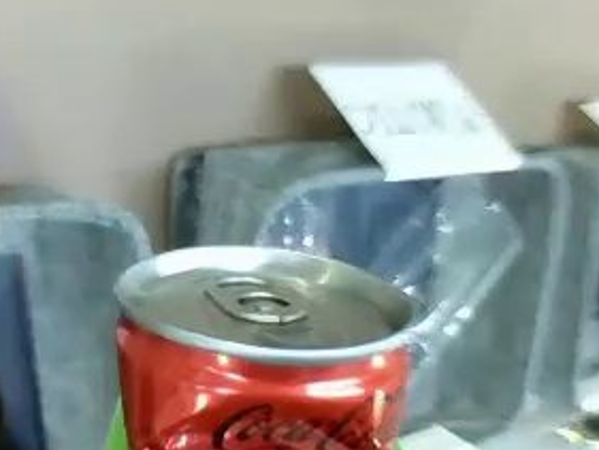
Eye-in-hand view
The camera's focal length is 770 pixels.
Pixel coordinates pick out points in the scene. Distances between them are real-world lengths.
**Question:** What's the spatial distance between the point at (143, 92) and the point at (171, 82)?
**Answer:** around 0.7 in

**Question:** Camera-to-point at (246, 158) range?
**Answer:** around 15.0 in

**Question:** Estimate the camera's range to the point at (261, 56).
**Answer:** around 16.6 in

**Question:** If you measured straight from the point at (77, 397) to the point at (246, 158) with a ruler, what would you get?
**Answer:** around 5.9 in

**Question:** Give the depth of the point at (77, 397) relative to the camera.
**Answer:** around 14.8 in

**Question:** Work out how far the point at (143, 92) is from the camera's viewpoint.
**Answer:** around 14.9 in

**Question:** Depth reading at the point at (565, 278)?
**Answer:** around 20.4 in

